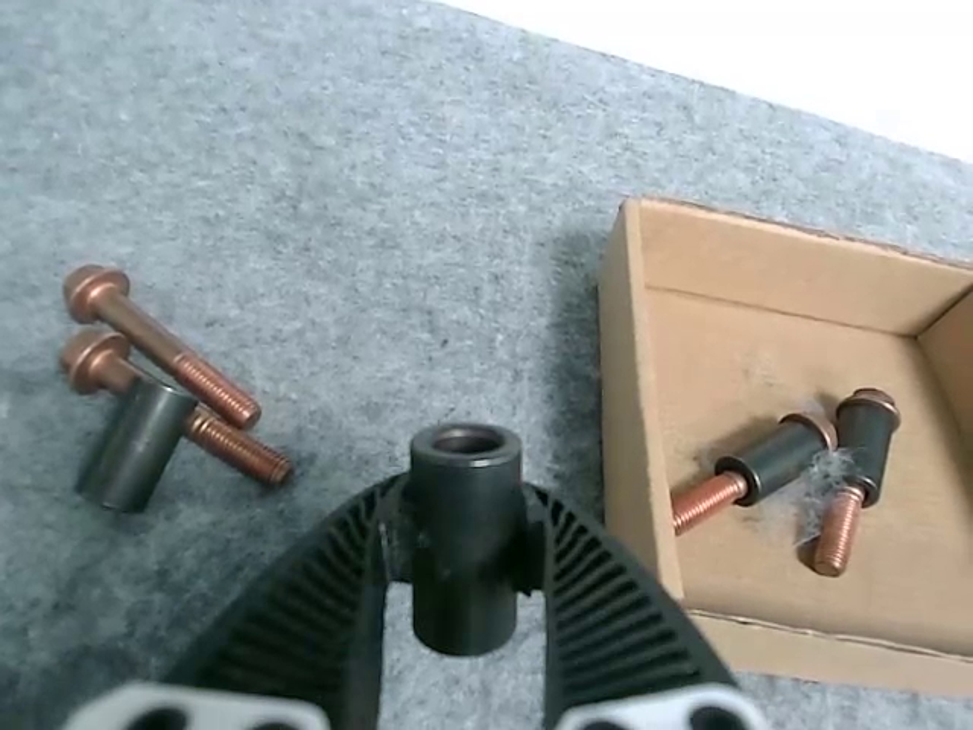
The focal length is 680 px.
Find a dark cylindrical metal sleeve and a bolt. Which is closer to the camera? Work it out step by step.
Dark cylindrical metal sleeve: at (123, 470), depth ≈ 17.7 cm
Bolt: at (96, 289), depth ≈ 21.1 cm
Compare the depths: 17.7 < 21.1
Closer: dark cylindrical metal sleeve
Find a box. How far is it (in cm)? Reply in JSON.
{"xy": [741, 320], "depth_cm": 28.0}
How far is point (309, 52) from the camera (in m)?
0.338
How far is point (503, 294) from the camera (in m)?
0.263
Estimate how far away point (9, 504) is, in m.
0.178
